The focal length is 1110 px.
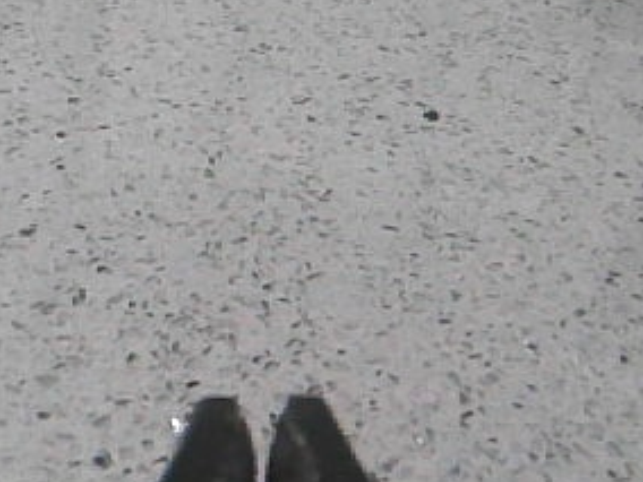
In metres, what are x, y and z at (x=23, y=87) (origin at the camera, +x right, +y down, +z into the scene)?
(-0.065, -0.034, 0.241)

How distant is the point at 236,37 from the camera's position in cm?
27.5

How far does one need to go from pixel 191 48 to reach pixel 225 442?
17.9cm

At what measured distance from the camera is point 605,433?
191 millimetres

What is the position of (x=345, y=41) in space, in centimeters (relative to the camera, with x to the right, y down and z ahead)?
(0.6, -5.1, 28.2)

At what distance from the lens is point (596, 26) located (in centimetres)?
31.3

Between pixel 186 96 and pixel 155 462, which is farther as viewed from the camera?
pixel 186 96

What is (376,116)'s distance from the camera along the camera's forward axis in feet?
0.842

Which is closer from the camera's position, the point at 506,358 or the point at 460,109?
the point at 506,358

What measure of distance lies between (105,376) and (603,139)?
0.140 meters

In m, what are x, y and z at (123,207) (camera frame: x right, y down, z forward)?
(-0.038, -0.007, 0.214)

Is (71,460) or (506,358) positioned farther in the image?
(506,358)

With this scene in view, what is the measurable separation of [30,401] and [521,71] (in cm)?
16.3

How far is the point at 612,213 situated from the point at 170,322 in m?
0.102

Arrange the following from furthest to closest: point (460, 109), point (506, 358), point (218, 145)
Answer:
point (460, 109), point (218, 145), point (506, 358)

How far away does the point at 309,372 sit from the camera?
0.189 m

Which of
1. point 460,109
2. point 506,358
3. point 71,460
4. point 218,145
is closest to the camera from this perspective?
point 71,460

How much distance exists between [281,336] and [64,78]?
9.0 centimetres

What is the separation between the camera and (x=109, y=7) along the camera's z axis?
275 mm

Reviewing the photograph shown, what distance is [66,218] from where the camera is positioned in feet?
0.686

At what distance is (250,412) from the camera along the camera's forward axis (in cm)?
10.8

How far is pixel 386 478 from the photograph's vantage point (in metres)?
0.175

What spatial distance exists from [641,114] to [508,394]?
0.113 m
